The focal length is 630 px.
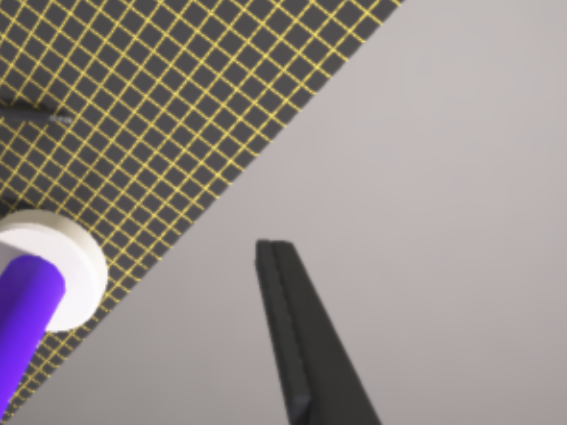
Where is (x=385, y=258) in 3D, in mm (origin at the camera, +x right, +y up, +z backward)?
(179, -83, -1260)

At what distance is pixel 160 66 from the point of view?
0.349 metres

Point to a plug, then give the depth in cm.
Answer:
[31,114], 35.8 cm

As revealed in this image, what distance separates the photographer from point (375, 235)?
1235mm

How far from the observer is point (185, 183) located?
1.271ft

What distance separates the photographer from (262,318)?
4.437 feet

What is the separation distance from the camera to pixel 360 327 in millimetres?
1348

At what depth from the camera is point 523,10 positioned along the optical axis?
3.333 feet

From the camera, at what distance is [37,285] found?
37.8 cm

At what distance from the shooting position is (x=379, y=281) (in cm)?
128.8
